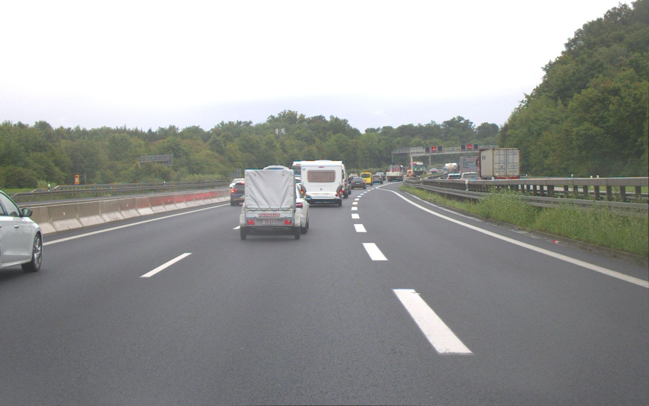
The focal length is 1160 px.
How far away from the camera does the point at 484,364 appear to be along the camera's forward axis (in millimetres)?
9696

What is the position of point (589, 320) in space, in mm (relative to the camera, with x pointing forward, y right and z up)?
(12862, 2966, -1339)

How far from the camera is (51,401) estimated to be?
808 centimetres

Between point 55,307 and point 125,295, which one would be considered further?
point 125,295

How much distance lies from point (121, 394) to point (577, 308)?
283 inches

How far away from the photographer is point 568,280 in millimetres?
17484

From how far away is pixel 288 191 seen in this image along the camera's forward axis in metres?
28.7

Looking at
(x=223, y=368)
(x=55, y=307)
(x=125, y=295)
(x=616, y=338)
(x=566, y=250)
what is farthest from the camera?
(x=566, y=250)

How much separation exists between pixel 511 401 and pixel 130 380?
115 inches

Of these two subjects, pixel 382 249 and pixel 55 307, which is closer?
pixel 55 307

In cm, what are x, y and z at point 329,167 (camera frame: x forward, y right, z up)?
(6313, 37, 168)

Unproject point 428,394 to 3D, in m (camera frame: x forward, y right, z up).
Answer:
(8.37, 0.77, -1.40)

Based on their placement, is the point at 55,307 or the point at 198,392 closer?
the point at 198,392

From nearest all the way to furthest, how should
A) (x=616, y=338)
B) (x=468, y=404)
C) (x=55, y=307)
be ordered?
(x=468, y=404)
(x=616, y=338)
(x=55, y=307)

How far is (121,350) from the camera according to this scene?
34.7ft

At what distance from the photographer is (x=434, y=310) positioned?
13.7m

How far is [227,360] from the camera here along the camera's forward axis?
991 cm

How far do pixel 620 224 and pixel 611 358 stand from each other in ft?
50.5

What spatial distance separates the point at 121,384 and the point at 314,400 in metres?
1.61

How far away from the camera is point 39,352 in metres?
10.4

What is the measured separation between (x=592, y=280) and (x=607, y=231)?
8768 millimetres

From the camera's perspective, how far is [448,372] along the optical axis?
9.22 m

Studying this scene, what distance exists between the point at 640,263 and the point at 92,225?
758 inches
